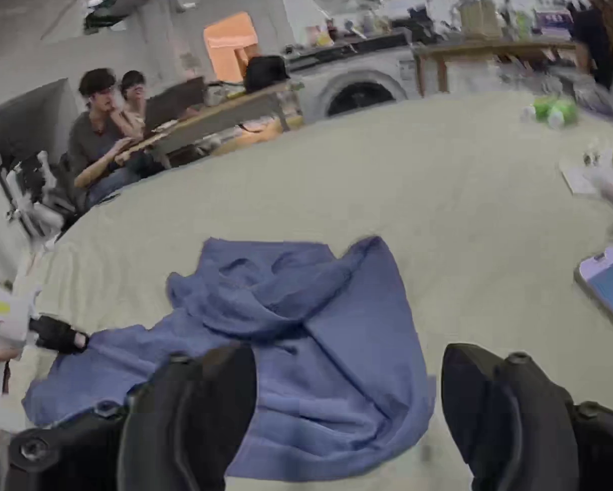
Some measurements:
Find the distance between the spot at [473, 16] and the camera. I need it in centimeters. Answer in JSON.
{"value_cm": 86.6}
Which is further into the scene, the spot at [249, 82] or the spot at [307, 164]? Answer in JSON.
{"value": "spot at [249, 82]"}
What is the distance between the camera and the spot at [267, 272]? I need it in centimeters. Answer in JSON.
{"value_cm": 34.3}
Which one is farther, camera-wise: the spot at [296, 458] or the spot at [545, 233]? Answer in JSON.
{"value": "spot at [545, 233]"}
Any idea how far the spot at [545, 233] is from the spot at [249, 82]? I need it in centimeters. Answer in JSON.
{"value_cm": 133.1}
